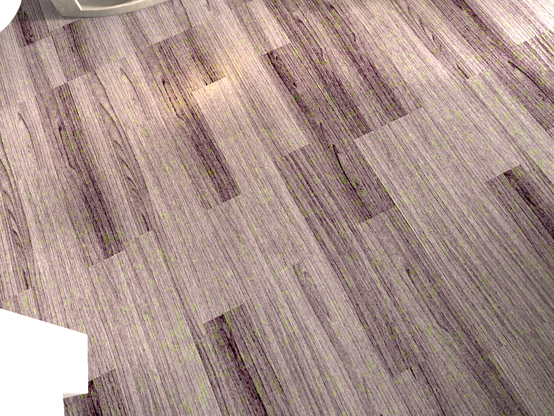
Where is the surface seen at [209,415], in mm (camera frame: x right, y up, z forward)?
(-161, -540, 1147)

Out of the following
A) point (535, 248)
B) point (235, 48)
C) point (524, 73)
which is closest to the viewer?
point (535, 248)

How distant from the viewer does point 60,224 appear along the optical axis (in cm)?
140

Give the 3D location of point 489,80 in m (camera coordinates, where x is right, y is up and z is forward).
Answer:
(0.64, 0.33, 1.45)

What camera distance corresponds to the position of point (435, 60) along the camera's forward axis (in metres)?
1.50

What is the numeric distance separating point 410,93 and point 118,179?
36.3 inches

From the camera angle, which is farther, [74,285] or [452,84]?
[452,84]

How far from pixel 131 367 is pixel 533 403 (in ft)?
3.14

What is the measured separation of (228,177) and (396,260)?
53 centimetres

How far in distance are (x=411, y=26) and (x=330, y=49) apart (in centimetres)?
27

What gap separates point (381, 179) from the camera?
1353 mm

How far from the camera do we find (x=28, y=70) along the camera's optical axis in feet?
5.45

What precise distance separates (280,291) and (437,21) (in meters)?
1.01

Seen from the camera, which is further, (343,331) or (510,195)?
(510,195)

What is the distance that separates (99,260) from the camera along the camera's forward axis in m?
1.34

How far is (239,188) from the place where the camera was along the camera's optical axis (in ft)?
4.55

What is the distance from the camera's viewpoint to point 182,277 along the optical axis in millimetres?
1296

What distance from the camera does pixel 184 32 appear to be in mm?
1656

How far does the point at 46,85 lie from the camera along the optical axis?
163cm

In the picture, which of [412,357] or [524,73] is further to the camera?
[524,73]

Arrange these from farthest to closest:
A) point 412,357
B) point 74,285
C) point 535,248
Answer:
point 74,285 > point 535,248 > point 412,357

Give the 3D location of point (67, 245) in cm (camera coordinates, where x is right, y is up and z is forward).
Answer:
(-60, -16, 137)

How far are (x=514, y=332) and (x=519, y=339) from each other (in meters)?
0.02
